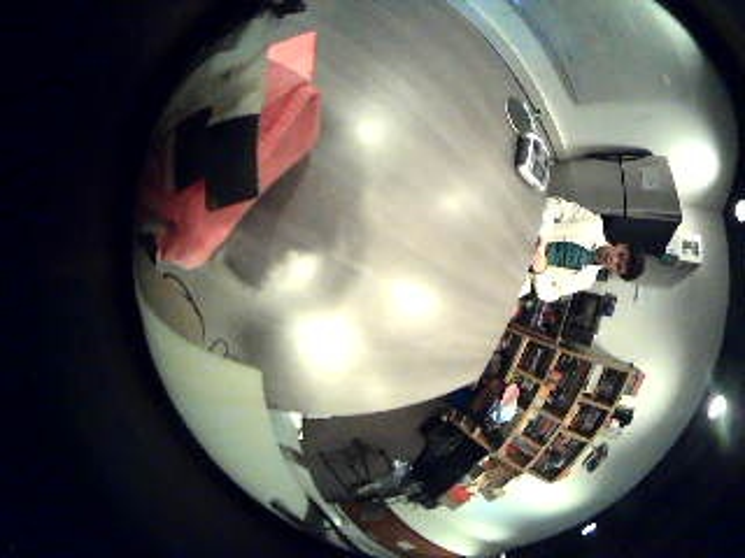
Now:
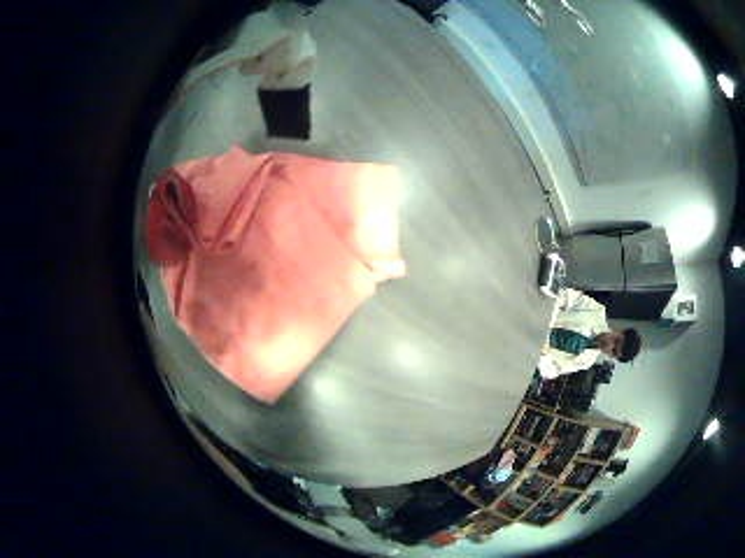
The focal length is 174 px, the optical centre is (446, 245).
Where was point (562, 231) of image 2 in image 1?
[557, 155]
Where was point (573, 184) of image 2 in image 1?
[565, 103]
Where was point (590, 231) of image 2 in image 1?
[588, 155]
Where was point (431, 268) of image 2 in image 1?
[348, 97]
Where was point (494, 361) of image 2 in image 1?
[458, 236]
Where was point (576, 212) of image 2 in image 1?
[571, 135]
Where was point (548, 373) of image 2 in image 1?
[546, 295]
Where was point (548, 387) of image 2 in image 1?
[548, 318]
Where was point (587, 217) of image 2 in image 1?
[584, 140]
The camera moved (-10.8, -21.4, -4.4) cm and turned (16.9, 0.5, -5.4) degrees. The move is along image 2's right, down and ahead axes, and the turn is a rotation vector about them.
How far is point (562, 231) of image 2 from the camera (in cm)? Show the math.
Same point in image 1: (557, 155)
Lens distortion: too large to triangulate
Estimated depth ≈ 197.6 cm
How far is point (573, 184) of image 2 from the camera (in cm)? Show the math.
Same point in image 1: (565, 103)
Lens distortion: too large to triangulate
Estimated depth ≈ 149.8 cm
